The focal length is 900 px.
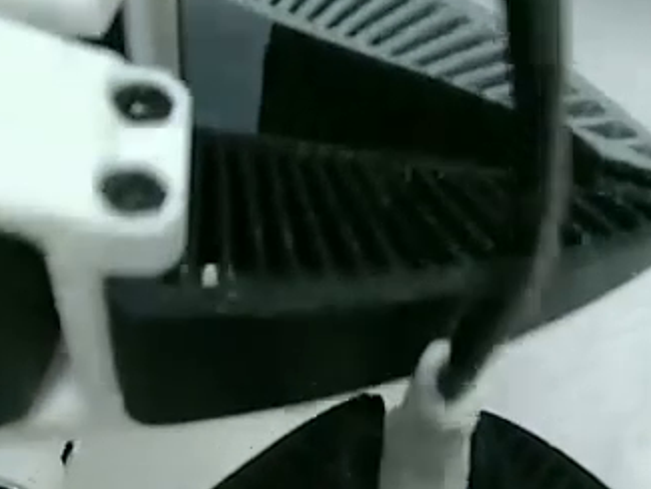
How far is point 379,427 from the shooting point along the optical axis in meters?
0.122

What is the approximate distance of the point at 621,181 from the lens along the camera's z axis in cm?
10.2

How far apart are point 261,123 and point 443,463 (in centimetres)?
4.8

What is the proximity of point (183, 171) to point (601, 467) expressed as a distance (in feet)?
0.826

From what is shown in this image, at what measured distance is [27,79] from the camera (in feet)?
0.254

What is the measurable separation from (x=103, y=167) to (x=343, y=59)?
0.035 metres

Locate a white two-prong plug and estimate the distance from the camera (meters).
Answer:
(415,479), 0.116 meters

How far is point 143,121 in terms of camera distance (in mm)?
80

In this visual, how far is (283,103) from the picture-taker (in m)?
0.105

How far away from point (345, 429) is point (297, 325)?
4.6 cm

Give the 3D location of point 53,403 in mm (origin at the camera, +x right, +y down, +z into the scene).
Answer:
(-24, 14, 84)

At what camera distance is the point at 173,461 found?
0.349 meters

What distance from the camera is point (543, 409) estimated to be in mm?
315

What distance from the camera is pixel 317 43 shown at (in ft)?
0.331

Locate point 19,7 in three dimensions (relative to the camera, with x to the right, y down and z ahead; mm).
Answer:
(-26, -20, 85)

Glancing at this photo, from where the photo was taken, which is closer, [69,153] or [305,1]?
[69,153]

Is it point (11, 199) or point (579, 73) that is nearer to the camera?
point (11, 199)

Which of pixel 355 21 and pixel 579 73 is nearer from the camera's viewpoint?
pixel 355 21
